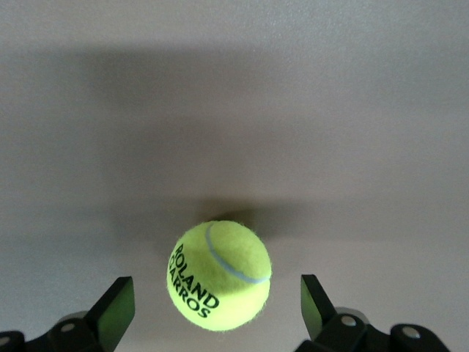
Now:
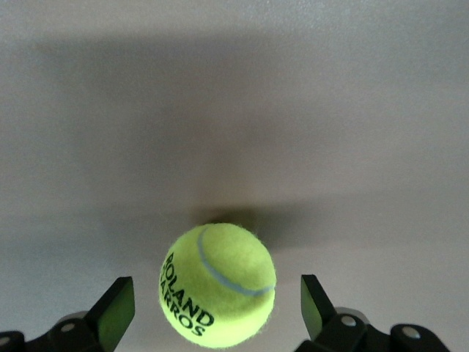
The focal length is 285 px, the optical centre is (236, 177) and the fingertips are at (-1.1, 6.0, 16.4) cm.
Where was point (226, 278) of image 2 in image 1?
[231, 267]
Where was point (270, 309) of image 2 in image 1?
[265, 297]
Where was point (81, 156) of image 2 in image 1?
[97, 156]
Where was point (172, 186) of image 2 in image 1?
[182, 185]
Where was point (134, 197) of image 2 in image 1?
[145, 194]
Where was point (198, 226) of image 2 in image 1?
[205, 222]
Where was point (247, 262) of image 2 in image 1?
[249, 254]
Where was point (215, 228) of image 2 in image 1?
[220, 224]
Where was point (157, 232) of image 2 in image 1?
[164, 227]
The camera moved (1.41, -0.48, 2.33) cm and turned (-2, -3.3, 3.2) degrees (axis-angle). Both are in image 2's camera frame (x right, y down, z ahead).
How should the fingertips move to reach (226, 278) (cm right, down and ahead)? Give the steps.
Same point in image 1: (231, 267)
Lens distortion: small
Corrected for the turn = (231, 267) rotated by (2, 3.3, -3.2) degrees = (252, 256)
Shift in x = 252 − 226 = 26 px
Pixels from centre = 252 − 236 = 16 px
Depth = (focal length × move right − pixels from centre × move ahead) ÷ shift = (285 × 1.41 − 16 × 2.33) ÷ 26 = (401.85 − 37.28) ÷ 26 = 364.57 ÷ 26 = 14.0 cm
Right of the camera = (x − centre x) × depth ÷ focal length = (226 − 236) × 14.0 ÷ 285 = -0.5 cm
Down from the camera = (y − centre y) × depth ÷ focal length = (278 − 177) × 14.0 ÷ 285 = 5.0 cm
From the fingertips = (right, down, depth) − fingertips = (-0.5, 5.0, 14.0) − (-1.1, 6.0, 16.4) = (0.6, -1.0, -2.4) cm
Between the fingers? maybe
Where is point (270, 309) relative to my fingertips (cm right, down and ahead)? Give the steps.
Same point in image 1: (265, 297)
Lens distortion: small
Corrected for the turn = (265, 297) rotated by (2, 3.3, -3.2) degrees = (288, 284)
Shift in y = 284 − 309 = -25 px
Pixels from centre = 284 − 177 = 107 px
Depth = (focal length × move down − pixels from centre × move ahead) ÷ shift = (285 × (-0.48) − 107 × 2.33) ÷ (-25) = (-136.8 − 249.31) ÷ (-25) = -386.11 ÷ (-25) = 15.4 cm
Right of the camera = (x − centre x) × depth ÷ focal length = (270 − 236) × 15.4 ÷ 285 = 1.8 cm
Down from the camera = (y − centre y) × depth ÷ focal length = (309 − 177) × 15.4 ÷ 285 = 7.1 cm
From the fingertips = (right, down, depth) − fingertips = (1.8, 7.1, 15.4) − (-1.1, 6.0, 16.4) = (2.9, 1.1, -1.0) cm
Between the fingers? maybe
